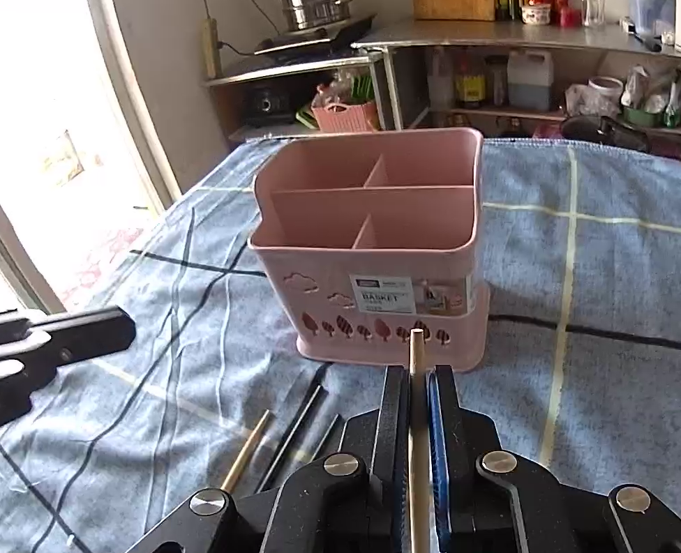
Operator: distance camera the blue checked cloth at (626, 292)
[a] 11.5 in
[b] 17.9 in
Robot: a
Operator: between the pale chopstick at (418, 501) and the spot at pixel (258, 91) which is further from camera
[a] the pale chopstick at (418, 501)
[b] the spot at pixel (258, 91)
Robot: b
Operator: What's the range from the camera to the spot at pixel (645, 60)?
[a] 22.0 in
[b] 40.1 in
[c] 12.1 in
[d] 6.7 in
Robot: b
